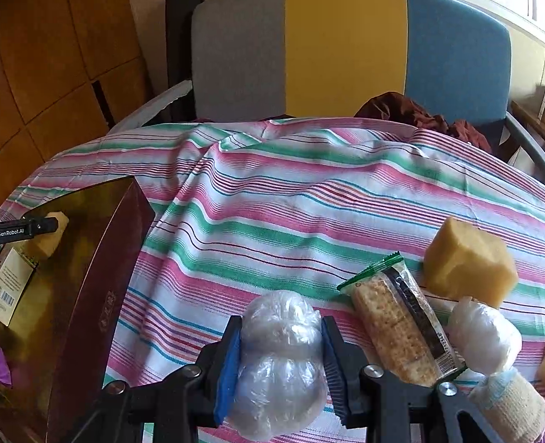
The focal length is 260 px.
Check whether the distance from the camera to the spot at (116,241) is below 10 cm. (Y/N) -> N
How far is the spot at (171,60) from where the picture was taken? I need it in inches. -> Approx. 34.8 in
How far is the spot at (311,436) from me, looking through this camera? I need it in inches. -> Approx. 4.4 in
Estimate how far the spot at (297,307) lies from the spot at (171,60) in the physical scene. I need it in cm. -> Approx. 116.5 cm
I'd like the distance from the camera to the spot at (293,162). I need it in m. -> Approx. 0.306 m
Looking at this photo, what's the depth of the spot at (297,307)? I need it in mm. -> Approx. 111 mm
